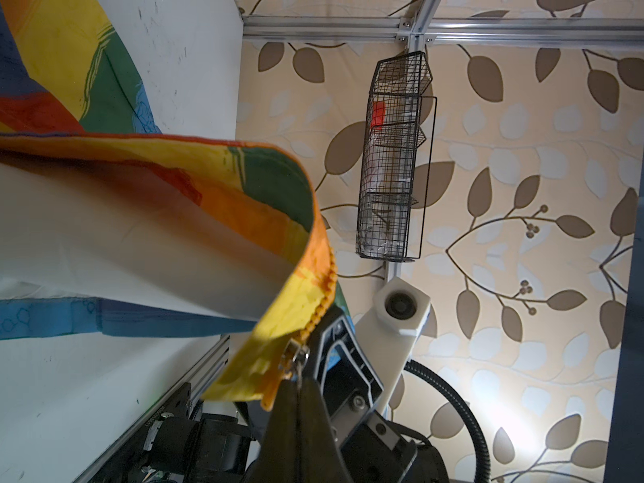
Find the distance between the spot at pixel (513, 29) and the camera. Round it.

64 centimeters, roughly.

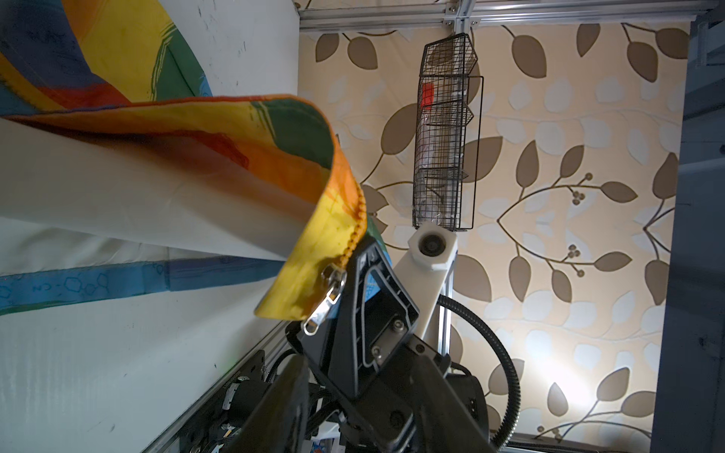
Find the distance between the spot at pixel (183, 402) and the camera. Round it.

33 centimeters, roughly.

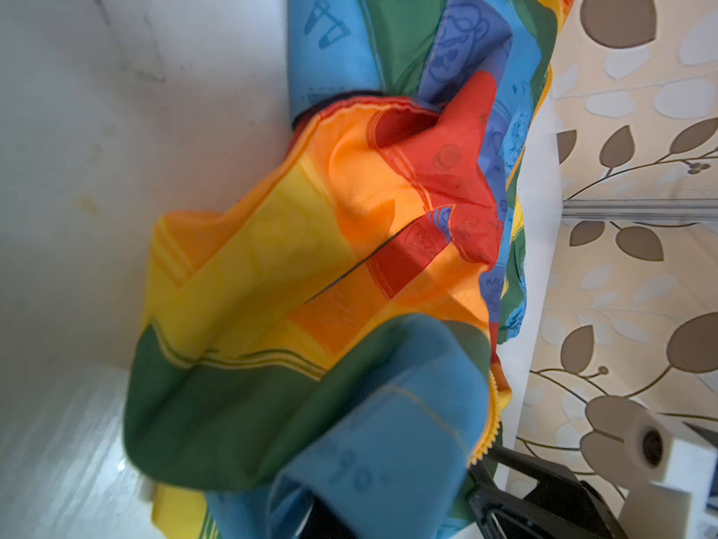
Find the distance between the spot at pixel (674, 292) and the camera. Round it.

62 centimeters, roughly.

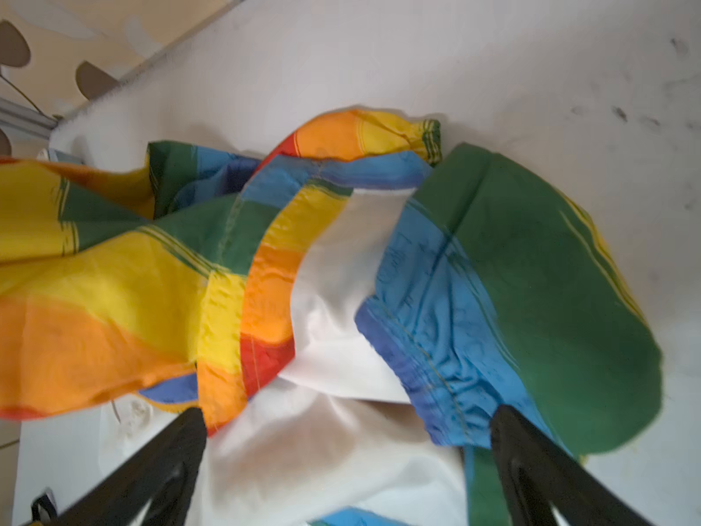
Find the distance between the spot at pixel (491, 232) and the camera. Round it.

13 centimeters, roughly.

